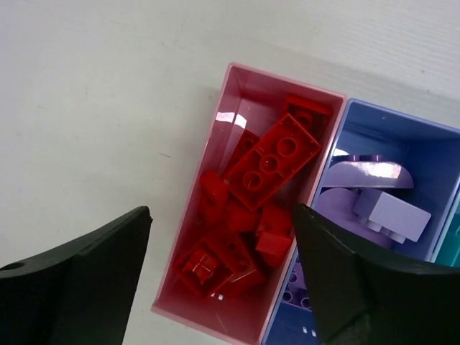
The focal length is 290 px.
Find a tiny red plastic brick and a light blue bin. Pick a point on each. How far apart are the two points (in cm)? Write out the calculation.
Tiny red plastic brick: at (286, 147), depth ≈ 18.6 cm
Light blue bin: at (425, 146), depth ≈ 19.9 cm
Gap across the image ≈ 10.1 cm
Depth gap = 19.9 − 18.6 = 1.3 cm
Straight-line distance = √(gap across the image² + depth gap²) = √(10.1² + 1.3²) = 10.2 cm
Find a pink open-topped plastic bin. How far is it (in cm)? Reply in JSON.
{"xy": [254, 93], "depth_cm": 21.8}
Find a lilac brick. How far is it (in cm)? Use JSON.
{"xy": [387, 215], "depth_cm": 17.0}
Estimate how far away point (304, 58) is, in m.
0.237
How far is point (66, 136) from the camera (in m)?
0.266
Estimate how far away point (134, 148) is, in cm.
25.8
